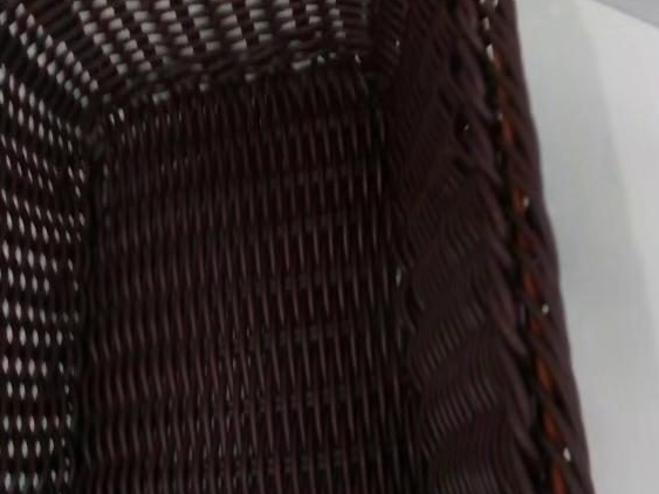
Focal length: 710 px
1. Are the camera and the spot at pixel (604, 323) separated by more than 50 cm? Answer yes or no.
No
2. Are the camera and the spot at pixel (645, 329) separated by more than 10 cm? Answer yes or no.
Yes
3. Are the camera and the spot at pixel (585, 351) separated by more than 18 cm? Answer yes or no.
Yes
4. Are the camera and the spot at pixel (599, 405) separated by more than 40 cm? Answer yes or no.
No
